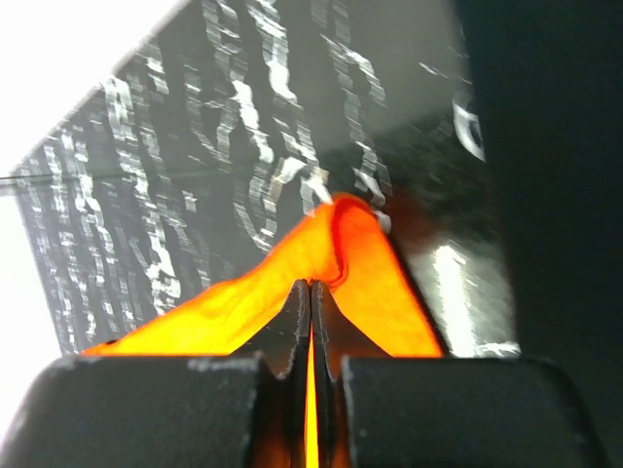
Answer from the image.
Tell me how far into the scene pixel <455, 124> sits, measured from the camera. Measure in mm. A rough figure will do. ~158 mm.
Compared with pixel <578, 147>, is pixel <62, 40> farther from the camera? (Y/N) Y.
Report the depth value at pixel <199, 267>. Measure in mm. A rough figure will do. ~320 mm.
